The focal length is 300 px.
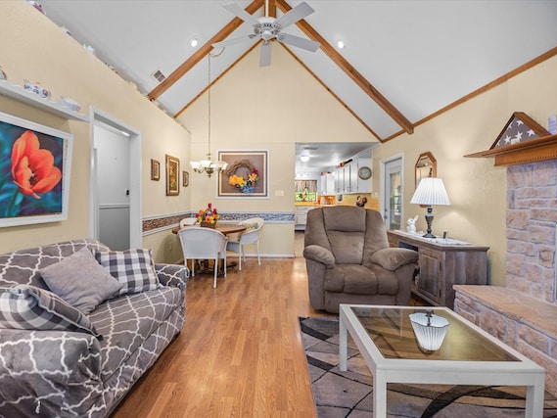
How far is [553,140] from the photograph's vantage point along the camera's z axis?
215cm

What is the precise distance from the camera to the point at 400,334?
1.84m

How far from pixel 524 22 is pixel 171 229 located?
490 cm

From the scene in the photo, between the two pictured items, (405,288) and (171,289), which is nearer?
(171,289)

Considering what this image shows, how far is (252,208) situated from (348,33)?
137 inches

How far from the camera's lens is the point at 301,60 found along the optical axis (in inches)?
227

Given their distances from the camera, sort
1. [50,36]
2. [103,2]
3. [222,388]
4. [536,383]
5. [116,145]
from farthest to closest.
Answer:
[116,145] > [103,2] > [50,36] > [222,388] > [536,383]

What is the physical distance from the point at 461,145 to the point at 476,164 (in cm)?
39

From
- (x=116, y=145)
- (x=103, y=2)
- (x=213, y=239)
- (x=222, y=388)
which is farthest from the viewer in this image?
(x=116, y=145)

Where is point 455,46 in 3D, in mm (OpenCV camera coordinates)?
(1723, -1587, 3031)

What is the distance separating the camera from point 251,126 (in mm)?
6094

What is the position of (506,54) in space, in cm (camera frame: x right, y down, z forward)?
(200, -136, 275)

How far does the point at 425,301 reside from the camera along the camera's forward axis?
3.56 metres

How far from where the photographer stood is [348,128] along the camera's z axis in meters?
6.10

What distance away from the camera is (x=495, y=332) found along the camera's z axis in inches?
90.3

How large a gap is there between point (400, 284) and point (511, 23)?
2368mm

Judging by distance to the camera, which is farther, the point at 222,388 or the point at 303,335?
the point at 303,335

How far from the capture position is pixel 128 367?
5.53 feet

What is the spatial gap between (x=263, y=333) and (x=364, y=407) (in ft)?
3.73

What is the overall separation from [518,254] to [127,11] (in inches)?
168

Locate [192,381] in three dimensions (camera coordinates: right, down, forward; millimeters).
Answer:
(-563, 1119, 1937)

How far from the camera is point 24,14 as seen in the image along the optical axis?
203 cm
